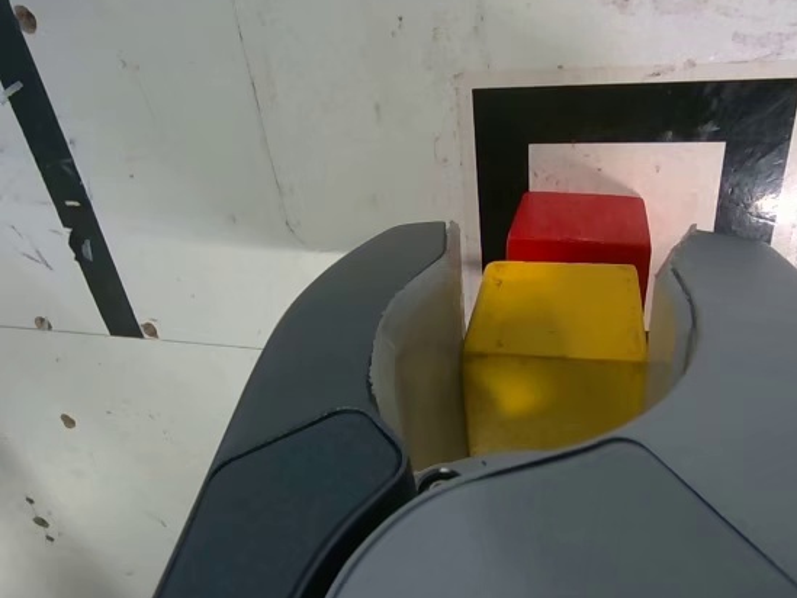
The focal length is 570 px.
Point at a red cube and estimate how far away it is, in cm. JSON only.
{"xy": [579, 228], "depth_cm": 16.6}
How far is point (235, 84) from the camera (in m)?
0.202
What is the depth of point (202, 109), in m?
0.210
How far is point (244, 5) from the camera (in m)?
0.188
